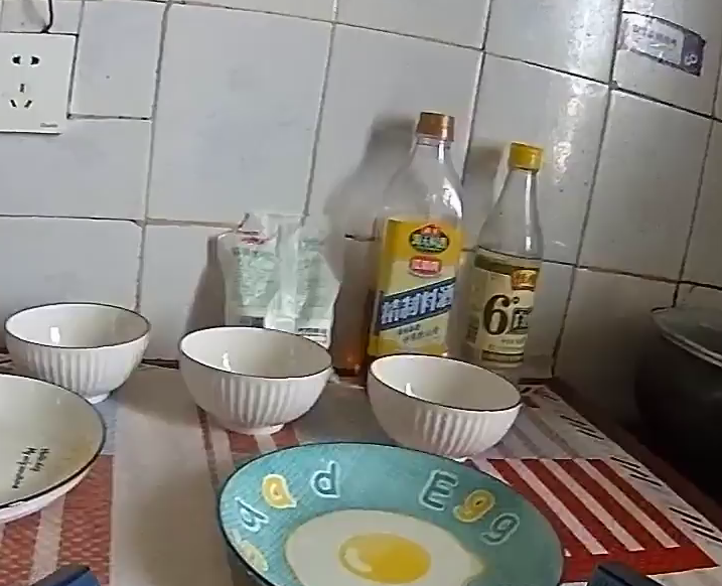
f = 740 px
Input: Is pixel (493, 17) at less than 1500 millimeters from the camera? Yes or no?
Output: Yes
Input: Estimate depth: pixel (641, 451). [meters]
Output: 0.658 meters
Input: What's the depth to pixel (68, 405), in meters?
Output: 0.496 meters
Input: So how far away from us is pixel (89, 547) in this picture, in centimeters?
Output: 38.6 centimeters
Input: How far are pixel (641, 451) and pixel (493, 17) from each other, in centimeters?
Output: 44.5 centimeters
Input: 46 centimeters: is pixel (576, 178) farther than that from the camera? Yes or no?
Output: Yes
